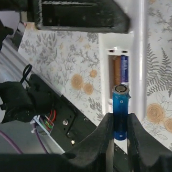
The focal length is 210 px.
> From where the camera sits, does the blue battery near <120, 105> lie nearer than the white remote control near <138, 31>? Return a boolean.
True
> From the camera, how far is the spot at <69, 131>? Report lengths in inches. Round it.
The depth is 22 in.
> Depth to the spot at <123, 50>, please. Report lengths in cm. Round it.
Roughly 19 cm from the viewpoint.
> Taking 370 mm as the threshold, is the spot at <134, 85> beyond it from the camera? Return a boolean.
False
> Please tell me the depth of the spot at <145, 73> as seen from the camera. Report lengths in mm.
Maybe 193 mm.
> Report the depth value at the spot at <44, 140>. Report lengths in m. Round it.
Looks like 0.61 m.
